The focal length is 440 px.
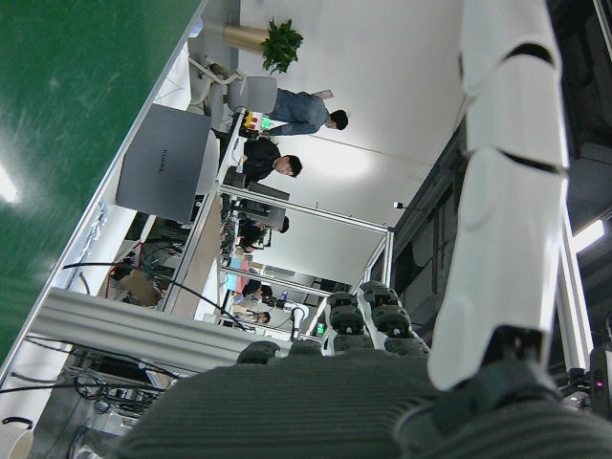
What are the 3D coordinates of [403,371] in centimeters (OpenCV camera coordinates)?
(2.2, 3.2, 10.2)

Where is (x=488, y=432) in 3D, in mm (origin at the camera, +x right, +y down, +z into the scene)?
(32, 35, 79)

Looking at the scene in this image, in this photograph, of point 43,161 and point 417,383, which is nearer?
point 417,383

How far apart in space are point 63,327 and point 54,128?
0.990ft

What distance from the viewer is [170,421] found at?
9.1 centimetres

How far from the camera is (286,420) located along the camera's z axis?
0.290ft

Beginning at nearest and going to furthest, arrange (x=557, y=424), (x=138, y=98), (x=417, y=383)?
1. (x=557, y=424)
2. (x=417, y=383)
3. (x=138, y=98)

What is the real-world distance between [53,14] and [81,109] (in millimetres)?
66

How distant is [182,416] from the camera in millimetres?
91

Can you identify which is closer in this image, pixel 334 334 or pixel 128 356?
pixel 334 334

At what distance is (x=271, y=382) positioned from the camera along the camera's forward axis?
99 millimetres

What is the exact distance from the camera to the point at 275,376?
10.1cm

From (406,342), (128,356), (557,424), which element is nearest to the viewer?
(557,424)

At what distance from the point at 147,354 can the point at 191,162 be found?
53.2 cm

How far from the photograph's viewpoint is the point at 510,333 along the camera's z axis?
3.65 inches

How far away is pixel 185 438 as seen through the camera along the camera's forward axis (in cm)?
8.6

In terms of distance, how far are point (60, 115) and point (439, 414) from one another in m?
0.32

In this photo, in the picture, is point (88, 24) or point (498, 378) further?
point (88, 24)

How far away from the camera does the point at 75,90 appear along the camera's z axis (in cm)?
31.9

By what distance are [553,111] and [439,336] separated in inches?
2.53

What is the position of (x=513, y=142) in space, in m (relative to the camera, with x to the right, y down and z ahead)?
(0.049, -0.022, 0.106)

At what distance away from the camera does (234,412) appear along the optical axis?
91 millimetres

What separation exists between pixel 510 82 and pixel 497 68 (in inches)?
0.67
